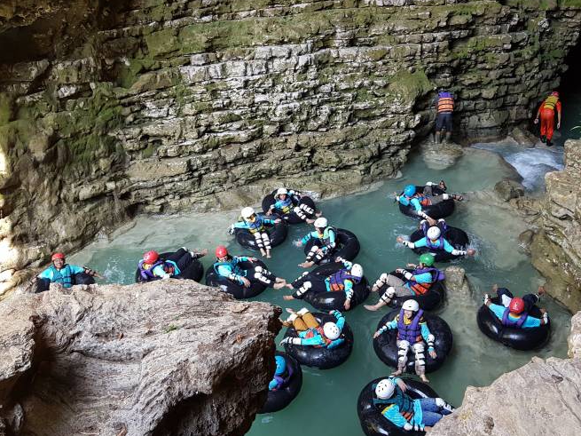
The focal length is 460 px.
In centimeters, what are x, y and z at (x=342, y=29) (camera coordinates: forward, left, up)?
(1257, -145, 520)

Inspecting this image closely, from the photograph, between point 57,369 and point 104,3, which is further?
point 104,3

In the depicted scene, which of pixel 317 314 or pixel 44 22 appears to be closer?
pixel 317 314

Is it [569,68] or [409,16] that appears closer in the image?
[409,16]

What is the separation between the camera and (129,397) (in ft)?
11.3

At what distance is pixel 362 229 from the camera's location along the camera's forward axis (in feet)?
37.2

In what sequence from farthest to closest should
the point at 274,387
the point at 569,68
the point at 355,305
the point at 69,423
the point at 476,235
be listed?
the point at 569,68 → the point at 476,235 → the point at 355,305 → the point at 274,387 → the point at 69,423

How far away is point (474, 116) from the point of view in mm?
14397

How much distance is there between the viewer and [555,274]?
27.5ft

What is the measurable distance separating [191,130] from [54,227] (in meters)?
4.15

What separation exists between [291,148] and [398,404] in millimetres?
8092

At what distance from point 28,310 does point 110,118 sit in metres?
9.35

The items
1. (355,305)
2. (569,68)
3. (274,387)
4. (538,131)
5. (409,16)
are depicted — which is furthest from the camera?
(569,68)

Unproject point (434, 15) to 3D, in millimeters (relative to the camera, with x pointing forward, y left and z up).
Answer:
(12854, -4076, 5730)

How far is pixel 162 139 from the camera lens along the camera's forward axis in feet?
40.5

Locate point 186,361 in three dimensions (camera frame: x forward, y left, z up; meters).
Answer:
(3.33, 0.75, -1.04)

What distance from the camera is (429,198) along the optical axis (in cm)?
1150

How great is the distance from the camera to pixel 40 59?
10632 mm

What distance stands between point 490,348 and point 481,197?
496 cm

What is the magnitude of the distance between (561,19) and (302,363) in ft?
45.8

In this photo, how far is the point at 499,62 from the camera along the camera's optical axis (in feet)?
44.8

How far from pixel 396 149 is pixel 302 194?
3425mm

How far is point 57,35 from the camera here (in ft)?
35.3
